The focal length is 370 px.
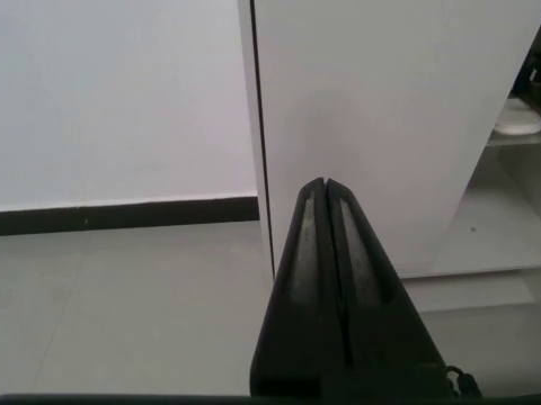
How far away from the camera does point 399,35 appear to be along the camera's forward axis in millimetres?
253

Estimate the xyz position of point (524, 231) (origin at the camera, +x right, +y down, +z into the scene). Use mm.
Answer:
(373, 42, 513)

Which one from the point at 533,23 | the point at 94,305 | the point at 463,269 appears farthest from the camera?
the point at 94,305

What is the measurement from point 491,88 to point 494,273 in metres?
0.426

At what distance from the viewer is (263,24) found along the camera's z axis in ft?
0.798

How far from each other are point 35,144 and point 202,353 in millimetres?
399

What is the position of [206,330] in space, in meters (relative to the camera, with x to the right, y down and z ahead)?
(-0.097, 0.196, 0.566)

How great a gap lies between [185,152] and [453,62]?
0.421 meters

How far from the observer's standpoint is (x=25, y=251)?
0.666 metres

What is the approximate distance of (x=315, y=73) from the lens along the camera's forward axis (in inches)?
10.62

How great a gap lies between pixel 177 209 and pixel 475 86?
509mm

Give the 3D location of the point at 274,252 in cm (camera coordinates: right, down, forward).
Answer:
(0.4, 5.7, 42.1)

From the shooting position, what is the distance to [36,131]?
555 millimetres

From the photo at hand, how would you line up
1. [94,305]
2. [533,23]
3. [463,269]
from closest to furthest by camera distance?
[533,23] < [463,269] < [94,305]

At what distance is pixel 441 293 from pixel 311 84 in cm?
45.8

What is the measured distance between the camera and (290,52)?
257 millimetres

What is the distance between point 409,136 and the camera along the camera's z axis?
1.028 feet

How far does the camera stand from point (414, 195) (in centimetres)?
36.5

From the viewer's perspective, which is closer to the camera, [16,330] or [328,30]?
[328,30]

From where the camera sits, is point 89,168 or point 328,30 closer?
point 328,30

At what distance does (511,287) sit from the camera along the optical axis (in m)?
0.584

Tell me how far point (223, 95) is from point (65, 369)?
0.455 meters

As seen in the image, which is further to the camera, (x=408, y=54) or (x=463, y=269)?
(x=463, y=269)
